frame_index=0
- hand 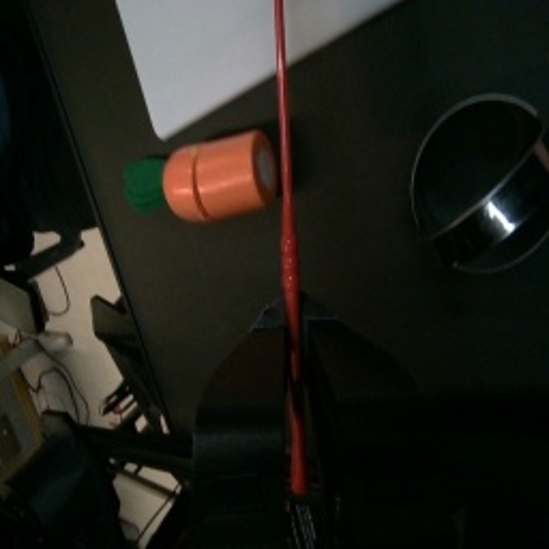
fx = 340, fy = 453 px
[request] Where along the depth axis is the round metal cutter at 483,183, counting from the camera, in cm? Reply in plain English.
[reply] The camera is separated from the round metal cutter at 483,183 by 15.8 centimetres.
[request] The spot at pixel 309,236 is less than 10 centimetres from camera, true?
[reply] no
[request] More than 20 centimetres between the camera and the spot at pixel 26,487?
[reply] yes
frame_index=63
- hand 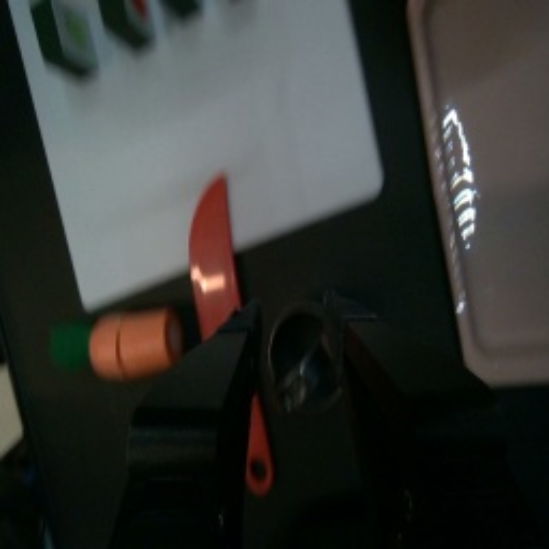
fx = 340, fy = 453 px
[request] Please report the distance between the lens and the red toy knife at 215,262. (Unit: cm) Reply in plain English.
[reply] The image puts the red toy knife at 215,262 at a depth of 27.1 centimetres.
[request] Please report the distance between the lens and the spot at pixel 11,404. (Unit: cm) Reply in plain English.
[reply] In camera coordinates, the spot at pixel 11,404 has a depth of 34.0 centimetres.
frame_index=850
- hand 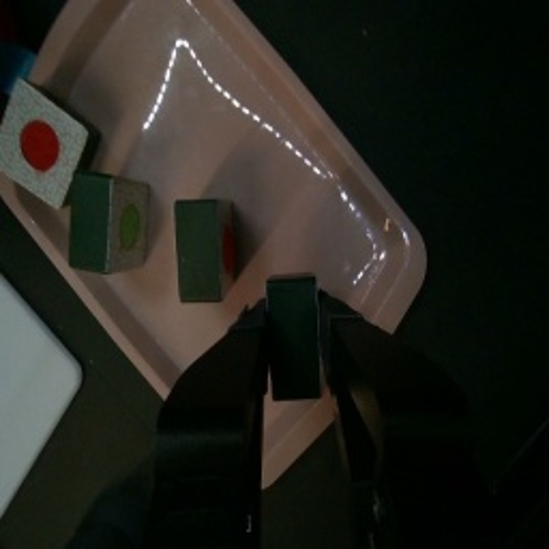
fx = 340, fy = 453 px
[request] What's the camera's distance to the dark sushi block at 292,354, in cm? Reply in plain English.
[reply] The depth at the dark sushi block at 292,354 is 13.3 centimetres.
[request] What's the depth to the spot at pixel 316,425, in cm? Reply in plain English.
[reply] From the viewpoint of this photo, the spot at pixel 316,425 is 18.7 centimetres away.
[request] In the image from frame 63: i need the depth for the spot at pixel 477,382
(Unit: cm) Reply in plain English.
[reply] The depth of the spot at pixel 477,382 is 7.6 centimetres.
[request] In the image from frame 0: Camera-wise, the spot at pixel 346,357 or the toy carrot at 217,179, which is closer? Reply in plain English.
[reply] Of the toy carrot at 217,179 and the spot at pixel 346,357, the one nearer the lens is the spot at pixel 346,357.
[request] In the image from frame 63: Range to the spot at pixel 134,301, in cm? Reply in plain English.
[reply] The depth at the spot at pixel 134,301 is 29.5 centimetres.
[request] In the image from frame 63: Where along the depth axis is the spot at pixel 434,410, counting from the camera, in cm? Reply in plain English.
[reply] The distance from the camera to the spot at pixel 434,410 is 7.2 centimetres.
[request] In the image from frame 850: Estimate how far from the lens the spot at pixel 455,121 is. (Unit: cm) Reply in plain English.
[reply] The depth of the spot at pixel 455,121 is 17.8 centimetres.
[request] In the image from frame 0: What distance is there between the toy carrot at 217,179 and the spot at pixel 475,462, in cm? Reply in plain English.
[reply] Measured in 3D, the distance from the toy carrot at 217,179 to the spot at pixel 475,462 is 20.0 centimetres.
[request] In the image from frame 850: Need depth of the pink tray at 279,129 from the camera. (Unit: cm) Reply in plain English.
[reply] The image puts the pink tray at 279,129 at a depth of 18.4 centimetres.
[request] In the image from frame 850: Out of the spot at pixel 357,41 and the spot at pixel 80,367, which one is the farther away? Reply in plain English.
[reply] For the spot at pixel 357,41 versus the spot at pixel 80,367, the deeper object is the spot at pixel 80,367.
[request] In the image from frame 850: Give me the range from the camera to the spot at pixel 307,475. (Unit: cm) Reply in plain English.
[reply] The spot at pixel 307,475 is at a depth of 19.9 centimetres.
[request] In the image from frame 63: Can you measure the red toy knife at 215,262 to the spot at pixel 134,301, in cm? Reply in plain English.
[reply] The spot at pixel 134,301 lies at a distance from the red toy knife at 215,262 of about 8.4 centimetres.
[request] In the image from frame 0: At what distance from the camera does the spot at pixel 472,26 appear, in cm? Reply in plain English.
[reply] The range from the camera to the spot at pixel 472,26 is 14.5 centimetres.
